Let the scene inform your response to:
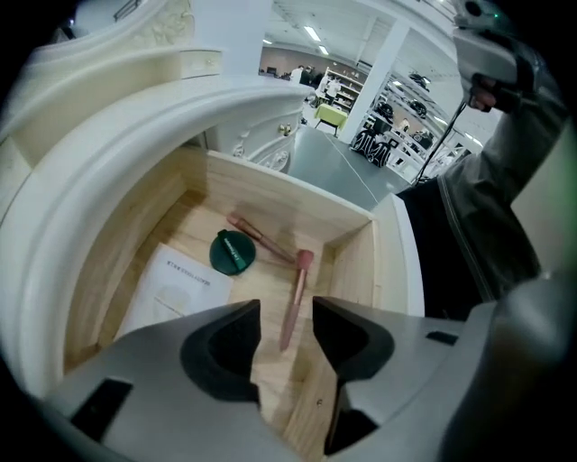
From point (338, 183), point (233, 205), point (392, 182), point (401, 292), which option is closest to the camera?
point (401, 292)

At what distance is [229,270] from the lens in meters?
0.140

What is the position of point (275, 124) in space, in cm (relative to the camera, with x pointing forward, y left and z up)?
(24.8, 2.4, 23.4)

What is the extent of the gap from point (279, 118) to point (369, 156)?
7.655 ft

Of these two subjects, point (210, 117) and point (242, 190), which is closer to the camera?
point (210, 117)

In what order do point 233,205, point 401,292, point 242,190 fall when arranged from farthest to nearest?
point 233,205 → point 242,190 → point 401,292

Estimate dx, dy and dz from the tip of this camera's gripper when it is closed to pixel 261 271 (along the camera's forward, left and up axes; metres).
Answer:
(0.045, 0.038, 0.008)

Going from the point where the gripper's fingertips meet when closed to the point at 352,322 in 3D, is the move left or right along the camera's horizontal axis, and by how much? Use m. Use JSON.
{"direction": "right", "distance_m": 0.023}

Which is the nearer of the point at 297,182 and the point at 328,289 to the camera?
the point at 297,182

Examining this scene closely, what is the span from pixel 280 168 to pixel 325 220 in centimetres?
33.4

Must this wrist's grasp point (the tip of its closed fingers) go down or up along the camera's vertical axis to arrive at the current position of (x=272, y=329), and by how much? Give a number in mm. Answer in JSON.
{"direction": "down", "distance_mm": 52}

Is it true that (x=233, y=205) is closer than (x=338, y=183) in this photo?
Yes

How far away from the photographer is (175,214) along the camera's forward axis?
16.1cm

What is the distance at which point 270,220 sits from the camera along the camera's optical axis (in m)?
0.177

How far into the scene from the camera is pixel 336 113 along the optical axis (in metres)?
2.199

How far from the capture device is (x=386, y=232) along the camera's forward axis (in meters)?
0.111

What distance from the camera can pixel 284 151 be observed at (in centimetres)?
37.6

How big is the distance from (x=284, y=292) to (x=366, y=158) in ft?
8.546

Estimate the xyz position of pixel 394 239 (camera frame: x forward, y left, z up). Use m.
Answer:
(0.099, -0.093, -0.006)

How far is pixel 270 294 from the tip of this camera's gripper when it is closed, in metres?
0.047

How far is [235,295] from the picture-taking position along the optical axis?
0.135 meters

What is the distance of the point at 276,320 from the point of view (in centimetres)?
13.3

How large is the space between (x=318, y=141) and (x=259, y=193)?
2385mm

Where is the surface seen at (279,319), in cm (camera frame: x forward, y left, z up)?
(13.4, 0.8, -9.6)

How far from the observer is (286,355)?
0.118m

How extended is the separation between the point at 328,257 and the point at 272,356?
13.9 cm
